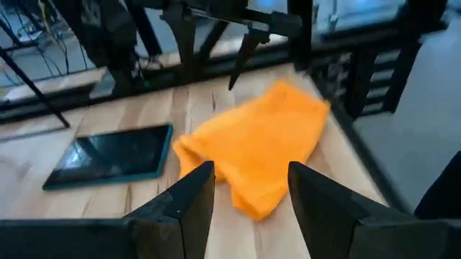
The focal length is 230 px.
- how far r the fingers from the orange cloth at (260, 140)
[centimeters]
= 19.1
- Tell me the distance from the camera to the tablet. [centimeters]
= 38.3
- Relative to my fingertips, how far to the side is the tablet, in centimeters? Use signs: + is right.
= -21.6
